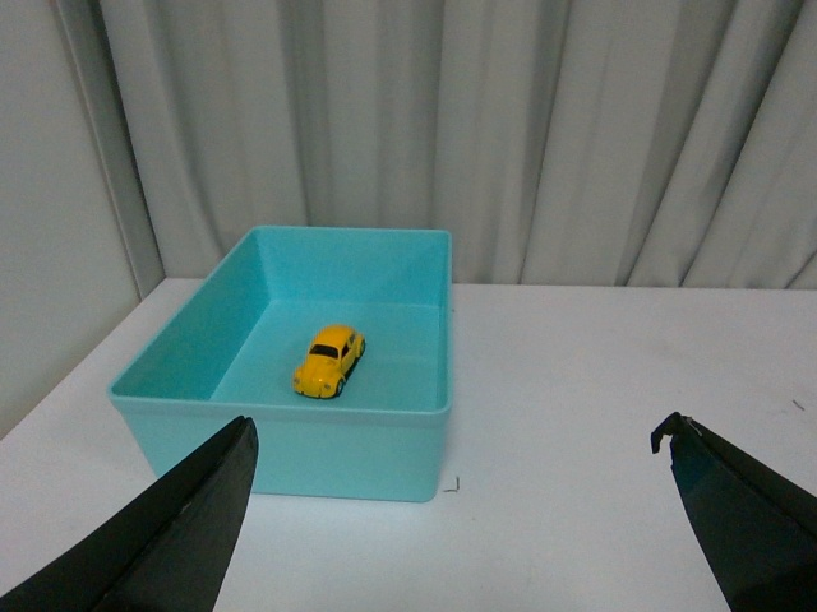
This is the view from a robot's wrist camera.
**Question:** Find the true width of the yellow beetle toy. Answer in centimeters. A rough figure will do. Answer in a sentence.
**Answer:** The true width of the yellow beetle toy is 4 cm.

**Question:** Guess how far the plain wall panel is from the lens. Answer in centimeters. A rough figure will do. Answer in a sentence.
**Answer:** In this image, the depth of the plain wall panel is roughly 50 cm.

**Question:** Guess the length of the yellow beetle toy. Answer in centimeters. A rough figure will do. Answer in a sentence.
**Answer:** The object referred to as the yellow beetle toy is roughly 8 cm long.

